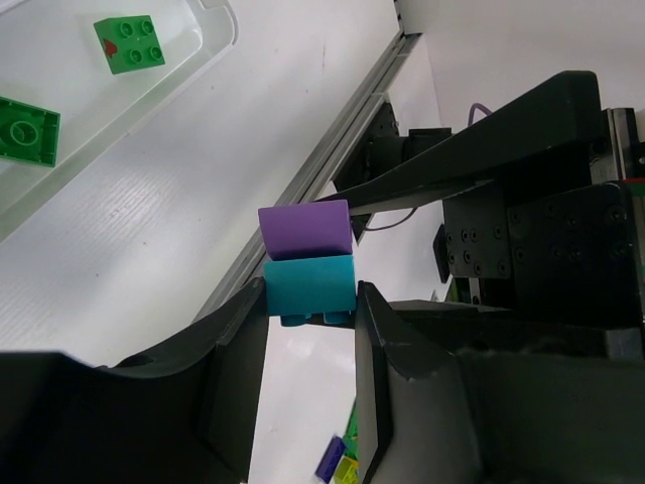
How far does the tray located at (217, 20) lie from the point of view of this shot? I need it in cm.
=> 31.0 cm
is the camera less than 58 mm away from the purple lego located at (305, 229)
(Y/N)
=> N
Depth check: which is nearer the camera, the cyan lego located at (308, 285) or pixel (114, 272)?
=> The cyan lego located at (308, 285)
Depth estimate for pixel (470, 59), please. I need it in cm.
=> 69.8 cm
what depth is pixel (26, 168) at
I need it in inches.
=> 9.2 in
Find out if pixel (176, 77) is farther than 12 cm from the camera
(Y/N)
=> Y
